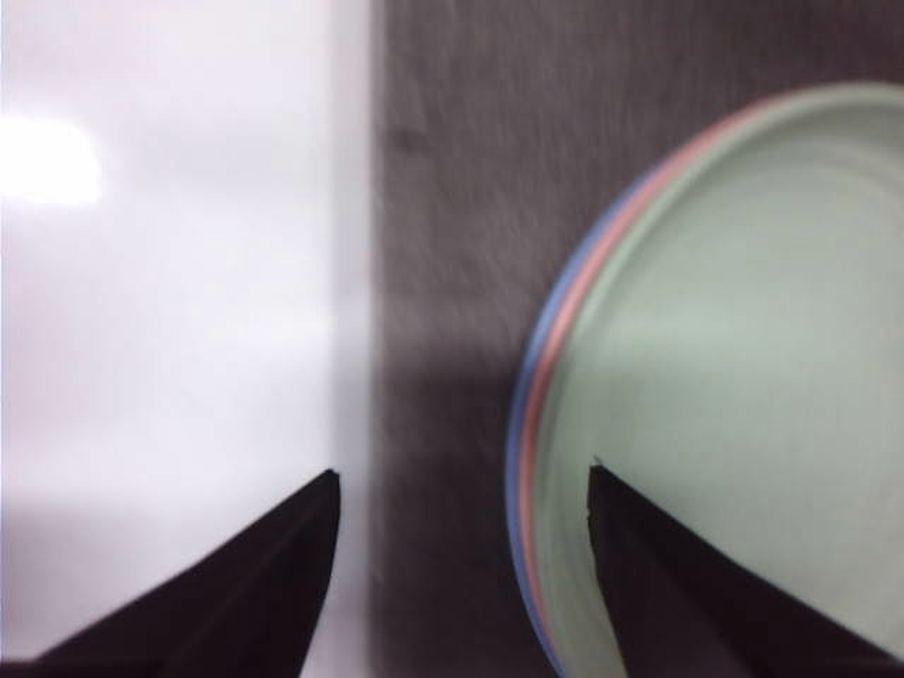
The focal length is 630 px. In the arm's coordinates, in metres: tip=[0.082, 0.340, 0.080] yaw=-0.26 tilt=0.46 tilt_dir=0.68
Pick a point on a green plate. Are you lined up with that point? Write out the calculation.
Green plate: at (735, 396)
Spot straight below the gripper: (404, 437)
Gap right in the picture: about 0.108 m
Gap up in the picture: about 0.011 m
Picture right, in the arm's axes = (cos(yaw), sin(yaw)) = (cos(-0.26), sin(-0.26)) = (0.966, -0.257)
Picture up, in the arm's axes = (-sin(yaw), cos(yaw)) = (0.257, 0.966)
Move = gap right * picture right + gap up * picture up = 0.108 * (0.966, -0.257) + 0.011 * (0.257, 0.966) = (0.107, -0.017) m
New position = tip + move = (0.082, 0.340) + (0.107, -0.017) = (0.189, 0.323) m
Distance to move = sqrt(0.107^2 + (-0.017)^2) = 0.108 m
Lined up (within 0.02 m)? 0.108 >= 0.02, so no
